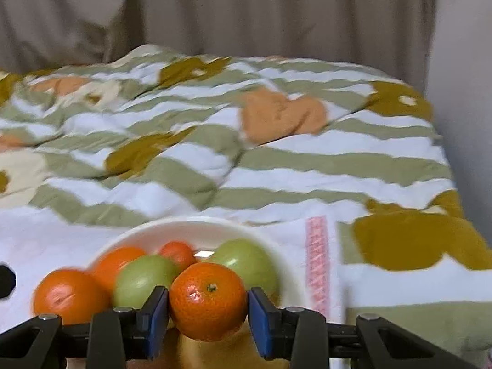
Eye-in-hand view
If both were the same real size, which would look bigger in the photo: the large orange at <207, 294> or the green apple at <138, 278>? the large orange
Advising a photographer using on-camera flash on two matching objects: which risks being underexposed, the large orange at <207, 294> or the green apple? the green apple
